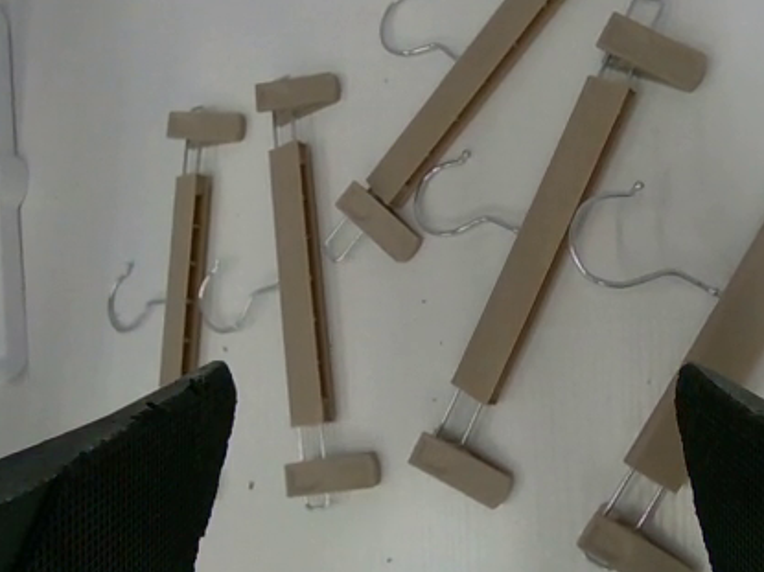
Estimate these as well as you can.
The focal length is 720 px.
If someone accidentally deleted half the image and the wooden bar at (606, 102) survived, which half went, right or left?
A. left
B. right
A

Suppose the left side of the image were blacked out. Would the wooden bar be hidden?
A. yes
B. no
B

